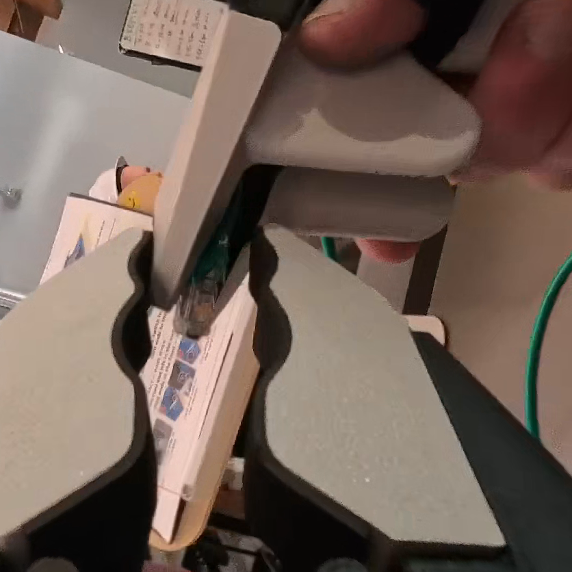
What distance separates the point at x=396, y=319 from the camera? about 10.0 cm
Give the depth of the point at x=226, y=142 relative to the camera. about 11.4 cm
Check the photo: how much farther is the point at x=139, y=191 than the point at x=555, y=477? about 51.3 cm
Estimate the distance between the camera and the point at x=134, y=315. about 9.6 cm
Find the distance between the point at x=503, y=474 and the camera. about 7.5 cm
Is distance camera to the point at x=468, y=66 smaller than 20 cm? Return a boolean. true
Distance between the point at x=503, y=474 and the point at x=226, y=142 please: about 7.8 cm
